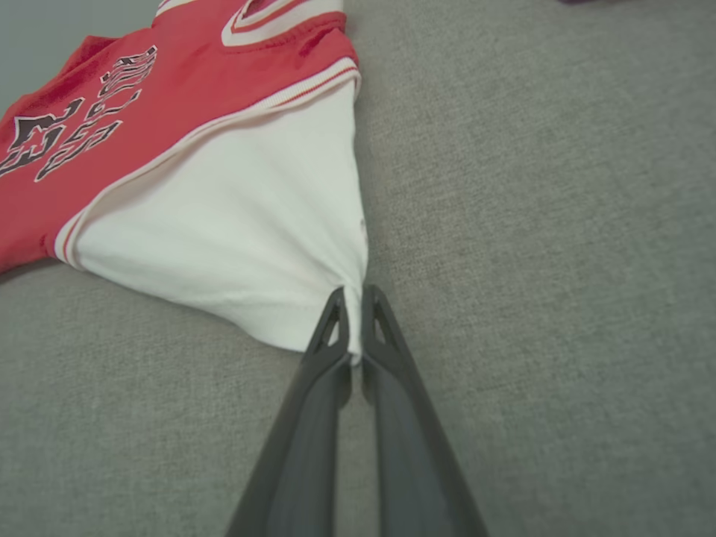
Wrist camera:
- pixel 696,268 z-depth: 100 millimetres.
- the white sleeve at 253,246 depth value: 135 millimetres.
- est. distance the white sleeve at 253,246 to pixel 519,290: 91 millimetres.
